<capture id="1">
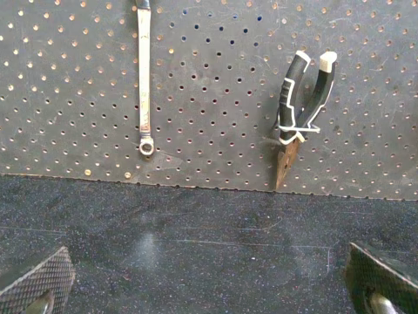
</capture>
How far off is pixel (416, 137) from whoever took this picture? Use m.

0.354

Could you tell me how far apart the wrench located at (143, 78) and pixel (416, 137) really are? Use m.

0.339

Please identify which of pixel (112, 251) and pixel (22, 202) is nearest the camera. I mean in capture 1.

pixel (112, 251)

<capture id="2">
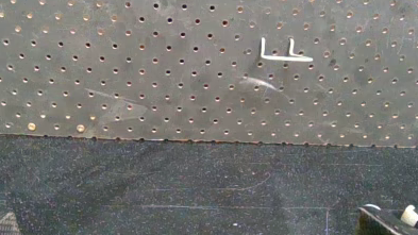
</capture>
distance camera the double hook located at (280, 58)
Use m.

0.344

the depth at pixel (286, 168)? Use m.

0.359

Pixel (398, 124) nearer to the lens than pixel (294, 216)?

No

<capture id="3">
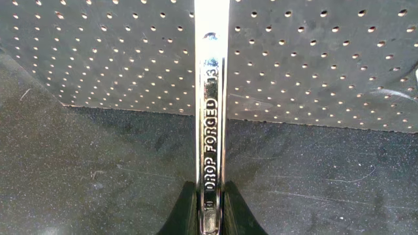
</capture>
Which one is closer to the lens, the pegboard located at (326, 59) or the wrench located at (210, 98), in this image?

wrench

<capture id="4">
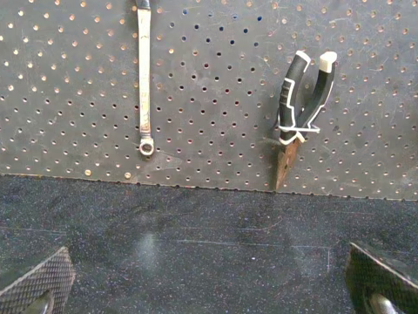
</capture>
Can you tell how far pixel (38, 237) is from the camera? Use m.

0.282

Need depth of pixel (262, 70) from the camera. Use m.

0.315

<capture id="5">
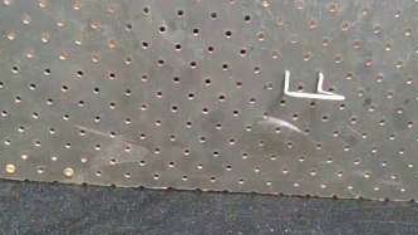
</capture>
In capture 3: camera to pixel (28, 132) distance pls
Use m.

0.339

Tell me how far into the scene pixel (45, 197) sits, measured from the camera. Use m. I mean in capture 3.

0.282

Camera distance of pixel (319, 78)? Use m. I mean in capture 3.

0.214

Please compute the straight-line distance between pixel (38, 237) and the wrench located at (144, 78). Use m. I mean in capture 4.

0.200

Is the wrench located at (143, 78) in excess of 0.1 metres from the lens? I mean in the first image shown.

Yes

